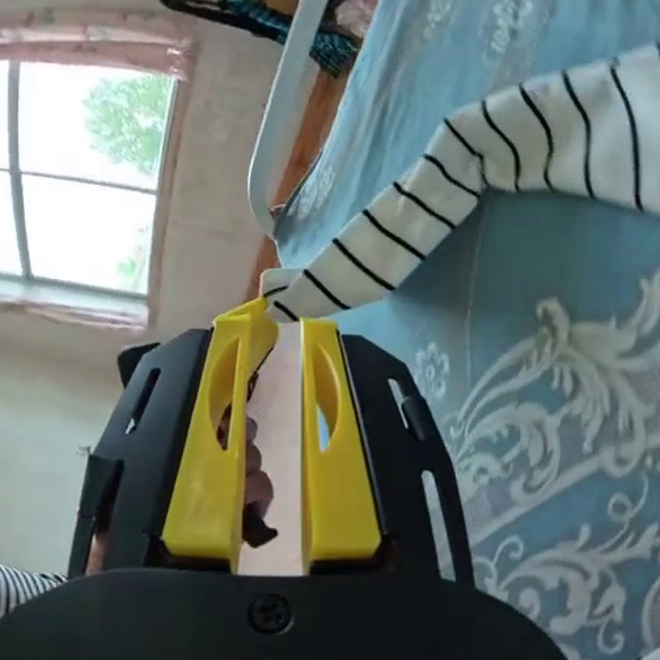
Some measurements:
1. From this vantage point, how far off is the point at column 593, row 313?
It's 19.3 cm away.
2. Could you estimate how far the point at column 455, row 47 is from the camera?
33.3 cm or so.
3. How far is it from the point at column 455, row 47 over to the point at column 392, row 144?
I get 15.1 cm.
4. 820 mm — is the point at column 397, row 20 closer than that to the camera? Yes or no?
Yes.
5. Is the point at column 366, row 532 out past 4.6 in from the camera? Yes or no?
No.
